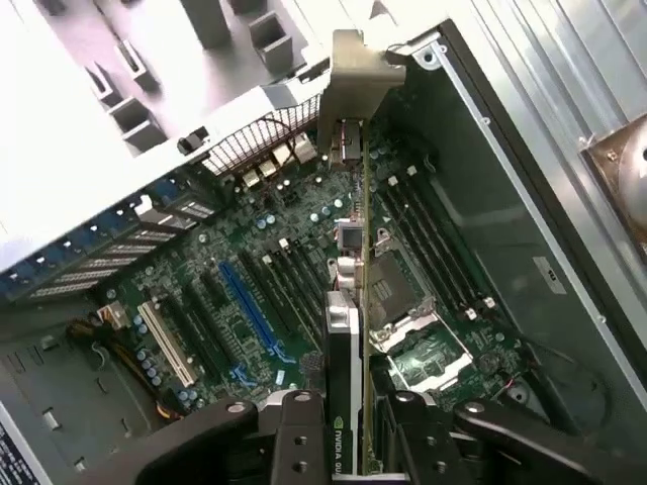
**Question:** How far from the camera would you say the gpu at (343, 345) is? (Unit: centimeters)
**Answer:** 13.5 cm.

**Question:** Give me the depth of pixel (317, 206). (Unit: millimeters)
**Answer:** 384 mm.

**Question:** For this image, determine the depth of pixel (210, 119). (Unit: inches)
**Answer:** 9.1 in.

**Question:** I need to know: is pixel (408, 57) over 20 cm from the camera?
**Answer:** Yes.

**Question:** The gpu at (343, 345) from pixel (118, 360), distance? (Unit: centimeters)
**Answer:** 30.4 cm.

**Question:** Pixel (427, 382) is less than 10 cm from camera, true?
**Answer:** No.

